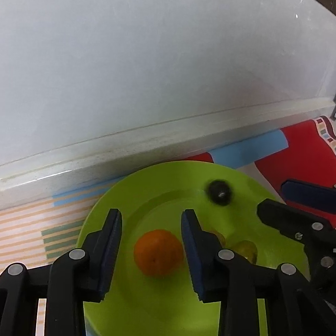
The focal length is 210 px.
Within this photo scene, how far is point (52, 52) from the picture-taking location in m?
0.121

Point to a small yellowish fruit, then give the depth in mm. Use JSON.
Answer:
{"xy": [246, 249], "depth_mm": 166}

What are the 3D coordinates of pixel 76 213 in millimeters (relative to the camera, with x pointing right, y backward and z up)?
(-93, -197, -47)

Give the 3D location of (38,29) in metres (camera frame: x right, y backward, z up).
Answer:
(-0.088, -0.103, 0.097)

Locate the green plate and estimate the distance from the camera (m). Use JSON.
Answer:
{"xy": [154, 313], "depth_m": 0.145}

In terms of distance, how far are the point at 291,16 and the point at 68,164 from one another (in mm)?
321

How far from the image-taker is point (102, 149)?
0.208 m

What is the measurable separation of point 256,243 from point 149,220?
0.373 feet

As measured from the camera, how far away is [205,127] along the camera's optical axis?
0.824 feet

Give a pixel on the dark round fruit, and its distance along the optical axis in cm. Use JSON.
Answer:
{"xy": [218, 191], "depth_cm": 22.4}

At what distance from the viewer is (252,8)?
0.161 meters

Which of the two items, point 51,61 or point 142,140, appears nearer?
point 51,61

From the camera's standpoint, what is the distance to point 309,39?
0.226 meters

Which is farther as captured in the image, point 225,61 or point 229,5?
point 225,61

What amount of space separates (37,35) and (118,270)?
0.647ft

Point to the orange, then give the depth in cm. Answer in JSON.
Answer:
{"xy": [158, 252], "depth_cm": 15.2}

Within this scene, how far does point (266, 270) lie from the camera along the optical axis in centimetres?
7.2

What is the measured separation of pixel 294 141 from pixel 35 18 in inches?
15.10

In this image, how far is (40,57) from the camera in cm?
12.0

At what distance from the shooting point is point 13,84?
0.121 metres

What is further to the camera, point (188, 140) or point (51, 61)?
point (188, 140)
